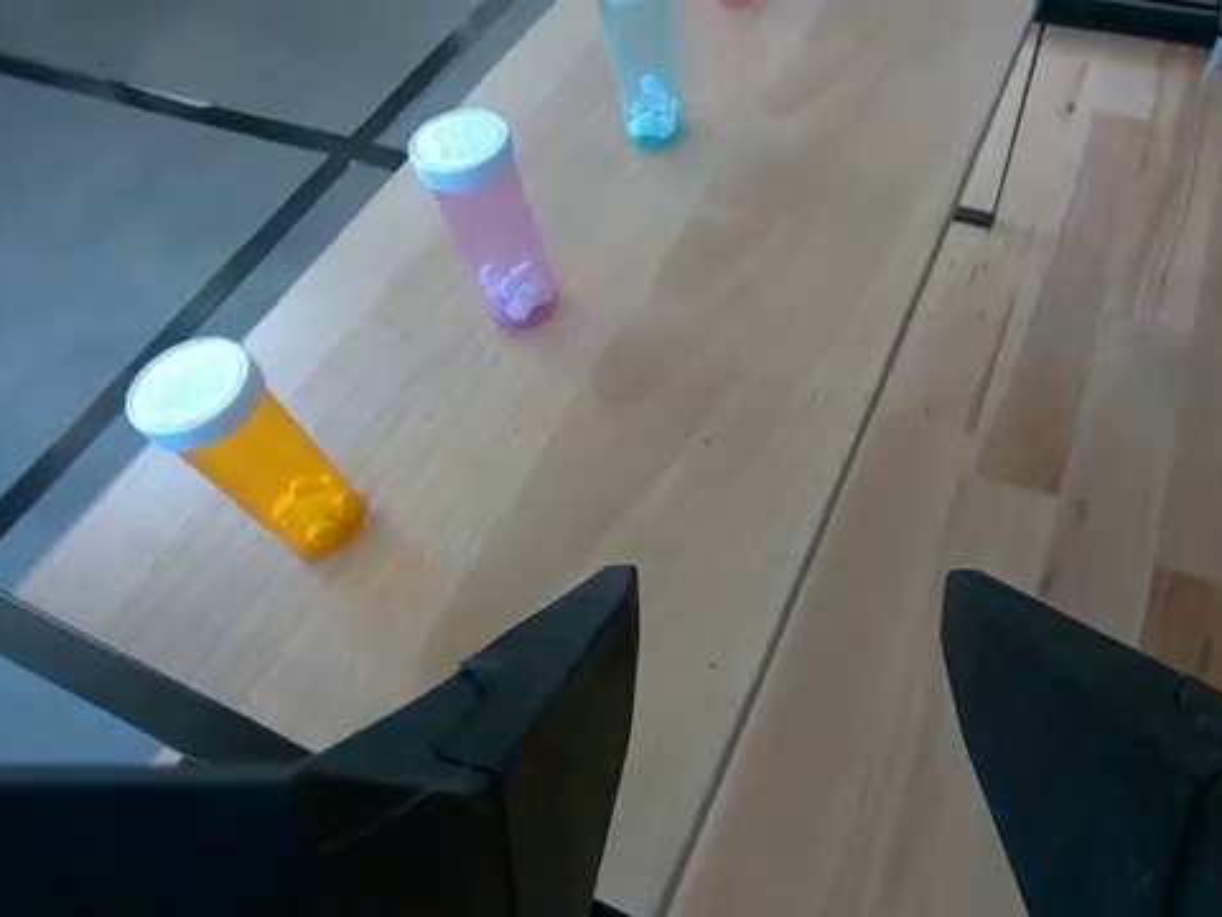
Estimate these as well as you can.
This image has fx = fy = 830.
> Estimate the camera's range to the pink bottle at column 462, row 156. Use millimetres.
Somewhere near 209 millimetres.
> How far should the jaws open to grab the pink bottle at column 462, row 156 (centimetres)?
The pink bottle at column 462, row 156: about 2.3 centimetres.
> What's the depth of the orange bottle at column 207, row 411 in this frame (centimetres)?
17.0 centimetres from the camera.
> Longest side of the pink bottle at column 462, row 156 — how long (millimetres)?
It's about 64 millimetres long.
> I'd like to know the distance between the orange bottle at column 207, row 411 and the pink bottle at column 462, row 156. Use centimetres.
8.8 centimetres
